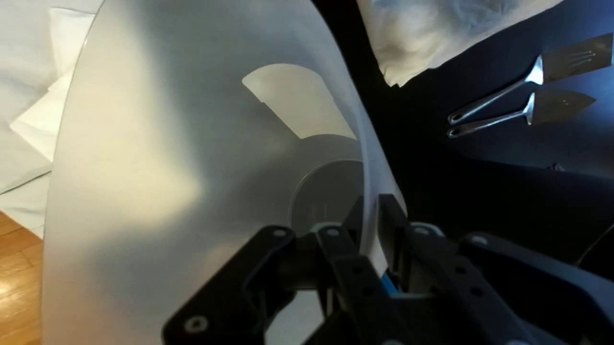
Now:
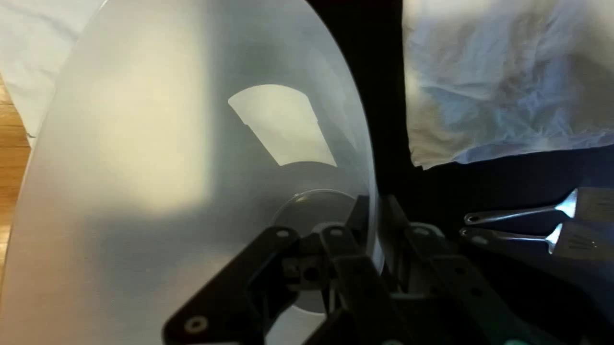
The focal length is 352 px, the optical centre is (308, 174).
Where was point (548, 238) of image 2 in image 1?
[524, 111]
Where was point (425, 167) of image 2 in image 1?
[400, 84]
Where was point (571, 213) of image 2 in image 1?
[540, 81]
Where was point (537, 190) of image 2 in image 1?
[506, 69]
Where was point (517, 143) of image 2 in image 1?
[481, 29]
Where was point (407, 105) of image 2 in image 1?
[367, 26]
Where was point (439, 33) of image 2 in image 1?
out of view
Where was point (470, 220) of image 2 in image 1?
[453, 120]
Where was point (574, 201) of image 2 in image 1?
[541, 67]
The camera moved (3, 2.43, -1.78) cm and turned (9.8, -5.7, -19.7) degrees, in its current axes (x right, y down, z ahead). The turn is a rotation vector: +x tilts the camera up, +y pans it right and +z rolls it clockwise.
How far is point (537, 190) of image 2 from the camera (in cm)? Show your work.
In image 1: (506, 69)
Lens distortion: small
Corrected for the turn = (506, 69) rotated by (-9.8, 5.7, 19.7) degrees = (565, 207)
Disparity in x = 565 - 537 = 28 px
Pixels from centre = 565 - 308 = 257 px
Depth = (focal length * move right - pixels from centre * move ahead) / disparity = (352 * 3 - 257 * (-1.78)) / 28 = (1056 - (-457.46)) / 28 = 1513.46 / 28 = 54.1 cm
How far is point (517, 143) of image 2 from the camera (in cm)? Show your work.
In image 1: (481, 29)
Lens distortion: small
Corrected for the turn = (481, 29) rotated by (-9.8, 5.7, 19.7) degrees = (548, 160)
Disparity in x = 548 - 517 = 31 px
Pixels from centre = 548 - 308 = 240 px
Depth = (focal length * move right - pixels from centre * move ahead) / disparity = (352 * 3 - 240 * (-1.78)) / 31 = (1056 - (-427.2)) / 31 = 1483.2 / 31 = 47.8 cm
